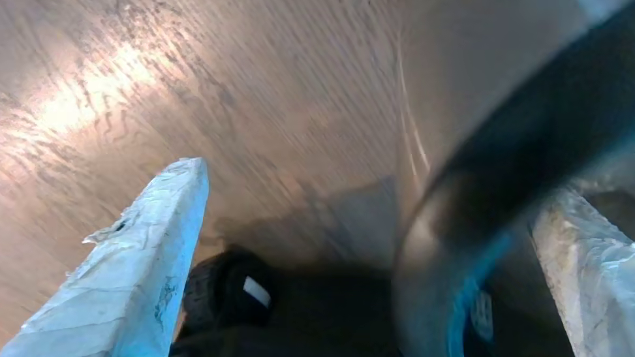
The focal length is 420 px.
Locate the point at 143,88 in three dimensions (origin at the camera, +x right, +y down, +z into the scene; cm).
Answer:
(-20.1, -10.3, 49.5)

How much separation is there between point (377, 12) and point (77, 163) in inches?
17.90

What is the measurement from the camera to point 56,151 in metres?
0.585

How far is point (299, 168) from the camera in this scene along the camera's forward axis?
1.741 ft

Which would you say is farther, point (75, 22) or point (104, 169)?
point (104, 169)

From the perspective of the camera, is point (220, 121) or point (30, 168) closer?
point (220, 121)

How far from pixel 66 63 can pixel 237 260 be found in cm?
32.5

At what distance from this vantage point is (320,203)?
56.4 cm

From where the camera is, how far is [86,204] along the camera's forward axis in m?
0.646

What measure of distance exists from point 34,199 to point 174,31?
405 millimetres

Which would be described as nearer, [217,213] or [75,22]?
[75,22]

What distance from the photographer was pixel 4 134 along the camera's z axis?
1.902 feet

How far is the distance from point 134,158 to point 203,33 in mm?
218

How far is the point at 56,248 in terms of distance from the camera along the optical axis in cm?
73.6

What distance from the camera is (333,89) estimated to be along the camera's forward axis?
45.6cm

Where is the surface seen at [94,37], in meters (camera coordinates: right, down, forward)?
(-0.239, -0.151, 0.465)

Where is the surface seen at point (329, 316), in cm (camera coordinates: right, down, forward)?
(1.5, 17.7, 53.0)

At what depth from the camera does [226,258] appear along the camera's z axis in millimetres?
602

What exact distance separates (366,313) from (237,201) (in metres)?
0.230

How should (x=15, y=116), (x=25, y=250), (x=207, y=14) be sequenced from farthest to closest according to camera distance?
(x=25, y=250), (x=15, y=116), (x=207, y=14)

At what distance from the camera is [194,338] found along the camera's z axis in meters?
0.482

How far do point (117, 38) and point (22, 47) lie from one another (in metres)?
0.121

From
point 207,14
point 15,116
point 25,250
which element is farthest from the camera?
point 25,250
